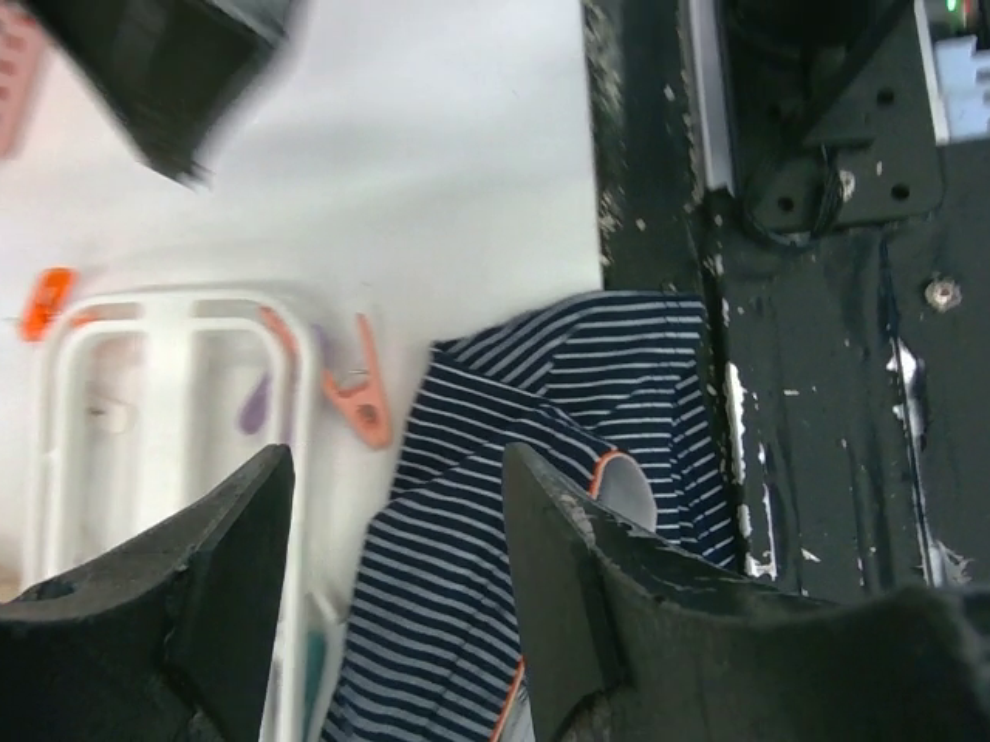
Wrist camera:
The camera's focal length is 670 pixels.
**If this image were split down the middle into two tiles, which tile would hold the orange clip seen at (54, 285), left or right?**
Left

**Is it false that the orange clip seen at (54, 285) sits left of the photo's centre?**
No

